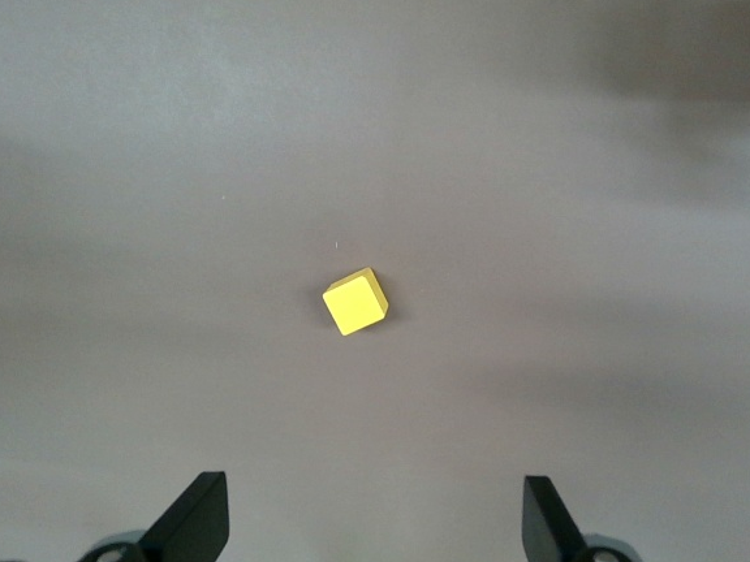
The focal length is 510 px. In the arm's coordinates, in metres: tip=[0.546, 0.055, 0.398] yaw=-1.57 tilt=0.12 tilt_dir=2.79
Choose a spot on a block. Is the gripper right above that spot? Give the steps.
Block: pixel (356, 302)
Spot straight below the gripper: (415, 274)
Error right in the picture ≈ -0.059 m
Error up in the picture ≈ -0.019 m
Picture right, in the arm's axes = (cos(yaw), sin(yaw)) = (cos(-1.57), sin(-1.57)) = (0.001, -1.000)
Picture up, in the arm's axes = (-sin(yaw), cos(yaw)) = (1.000, 0.001)
Move = error right · picture right + error up · picture up = -0.059 · (0.001, -1.000) + (-0.019) · (1.000, 0.001) = (-0.019, 0.059) m
New position = tip + move = (0.546, 0.055) + (-0.019, 0.059) = (0.527, 0.114) m
Length of the move = √((-0.019)² + 0.059²) = 0.062 m
Lined up (within 0.02 m)? 0.062 ≥ 0.02, so no
